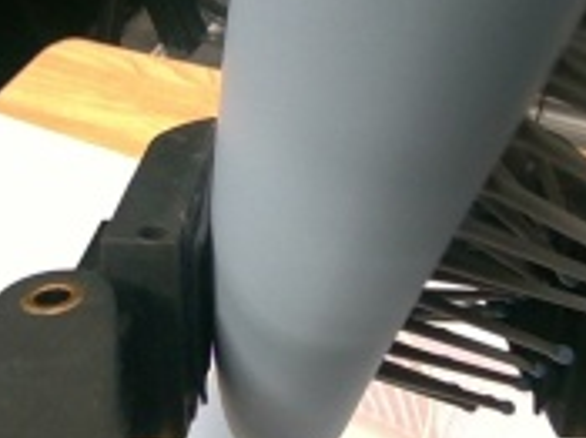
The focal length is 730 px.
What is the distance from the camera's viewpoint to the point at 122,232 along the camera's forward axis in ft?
0.258

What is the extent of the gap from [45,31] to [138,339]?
1.420 meters

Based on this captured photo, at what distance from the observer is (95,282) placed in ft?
0.244

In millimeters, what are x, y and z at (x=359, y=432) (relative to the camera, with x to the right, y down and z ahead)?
(26, 83, 290)

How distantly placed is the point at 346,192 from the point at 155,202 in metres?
0.031

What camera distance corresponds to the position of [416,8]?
47 mm

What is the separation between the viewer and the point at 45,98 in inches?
20.07

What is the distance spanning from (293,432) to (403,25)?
60 millimetres

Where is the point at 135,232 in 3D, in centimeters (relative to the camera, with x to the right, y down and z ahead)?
(-1.7, 0.1, 7.8)

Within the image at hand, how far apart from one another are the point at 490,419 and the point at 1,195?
0.301 metres

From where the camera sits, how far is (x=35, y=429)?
57mm

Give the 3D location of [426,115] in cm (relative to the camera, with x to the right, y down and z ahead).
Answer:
(1.0, -0.8, 5.4)

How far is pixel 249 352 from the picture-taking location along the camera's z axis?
0.269ft

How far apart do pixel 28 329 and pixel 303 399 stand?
0.033 m

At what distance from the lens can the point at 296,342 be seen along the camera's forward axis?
0.253 feet

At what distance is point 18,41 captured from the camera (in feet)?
4.338

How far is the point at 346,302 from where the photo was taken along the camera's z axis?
7.1cm

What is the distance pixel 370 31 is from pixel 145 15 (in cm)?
158.3
